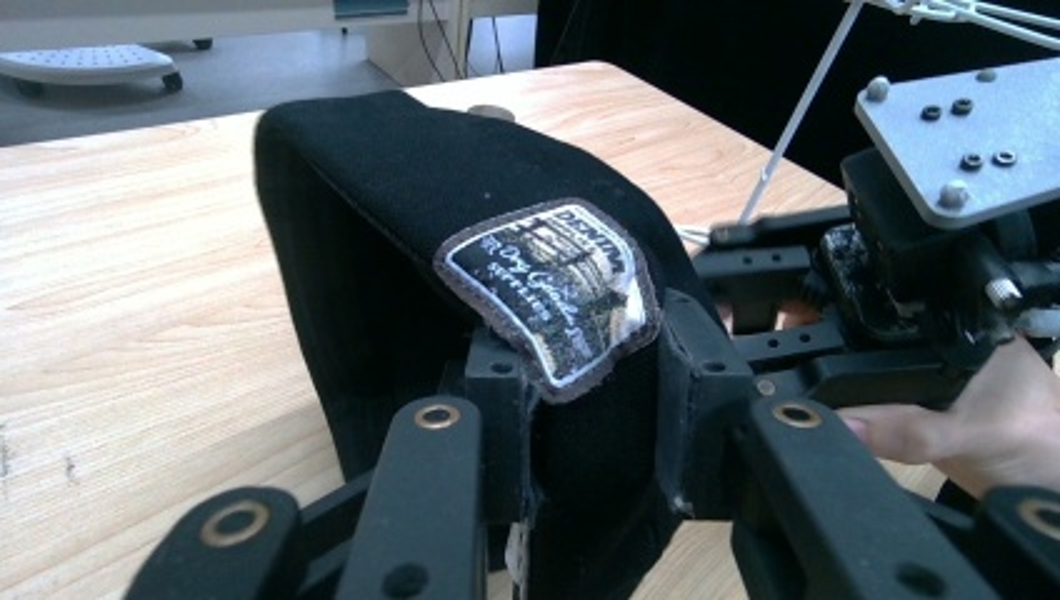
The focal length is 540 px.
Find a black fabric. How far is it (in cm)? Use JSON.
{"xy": [388, 171], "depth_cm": 11.1}
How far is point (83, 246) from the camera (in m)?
0.331
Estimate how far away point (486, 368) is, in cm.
7.8
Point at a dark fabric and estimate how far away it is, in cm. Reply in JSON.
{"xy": [731, 53], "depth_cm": 117.0}
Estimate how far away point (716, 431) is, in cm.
7.8
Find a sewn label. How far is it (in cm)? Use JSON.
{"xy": [546, 268], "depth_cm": 9.1}
